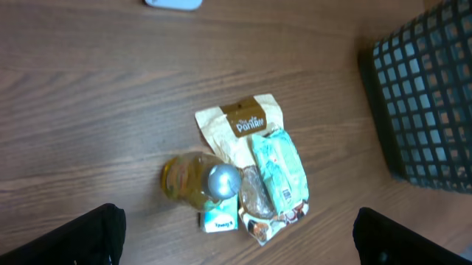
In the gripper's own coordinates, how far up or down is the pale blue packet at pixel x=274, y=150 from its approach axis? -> 11.6 centimetres down.
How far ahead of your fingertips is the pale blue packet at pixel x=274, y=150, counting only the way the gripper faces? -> 25.1 centimetres.
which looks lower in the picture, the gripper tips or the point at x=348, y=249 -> The point at x=348, y=249.
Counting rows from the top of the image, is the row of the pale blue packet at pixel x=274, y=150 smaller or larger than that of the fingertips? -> Smaller.
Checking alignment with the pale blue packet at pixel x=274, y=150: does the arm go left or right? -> Right.
